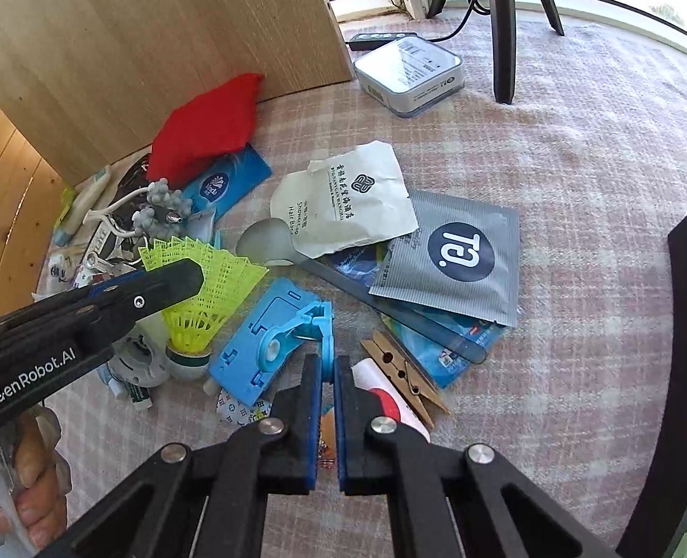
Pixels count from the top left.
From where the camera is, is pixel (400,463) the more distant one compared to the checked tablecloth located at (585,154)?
no

